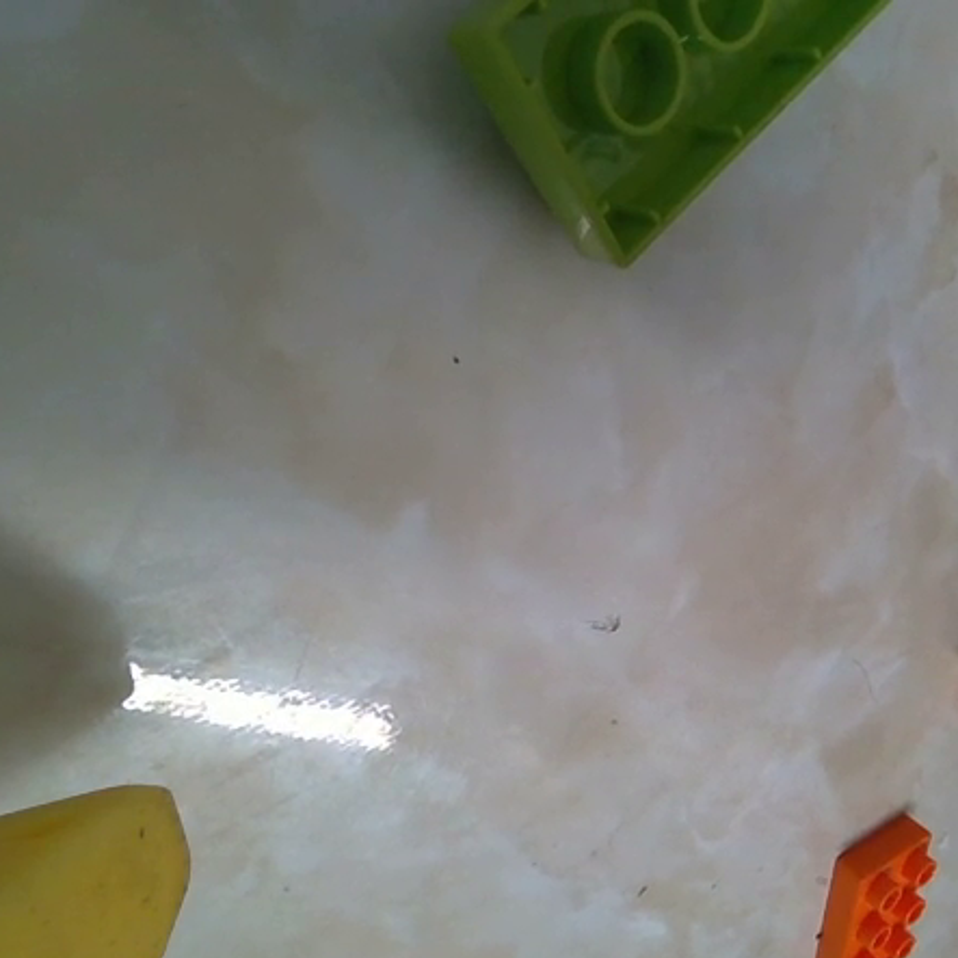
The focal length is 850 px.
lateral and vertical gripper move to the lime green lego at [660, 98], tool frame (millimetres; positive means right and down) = (6, -73)
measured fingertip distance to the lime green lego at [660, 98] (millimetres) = 86
